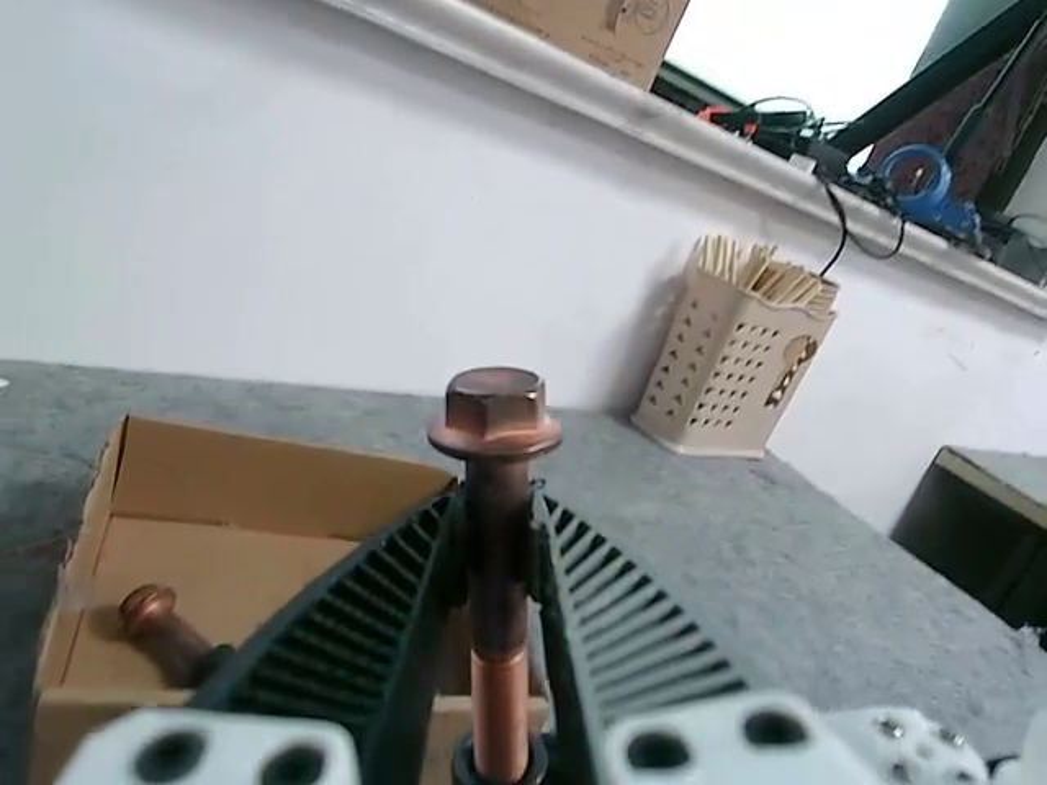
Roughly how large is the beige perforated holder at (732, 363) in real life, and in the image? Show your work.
True size ≈ 14.9 cm
Edges: (699, 454), (760, 298)
Size in the image = sqrt((760 - 699)^2 + (454 - 298)^2) = 168 px
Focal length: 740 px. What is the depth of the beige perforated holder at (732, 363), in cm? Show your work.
Distance from the camera = focal length * true size / size in the image = 740 * 14.9 / 168 = 65.6 cm
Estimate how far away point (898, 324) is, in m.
0.869
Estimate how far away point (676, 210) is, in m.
0.611
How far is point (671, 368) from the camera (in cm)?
65.8
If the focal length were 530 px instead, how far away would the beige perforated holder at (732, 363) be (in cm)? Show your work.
Distance from the camera = focal length * true size / size in the image = 530 * 14.9 / 168 = 47.0 cm
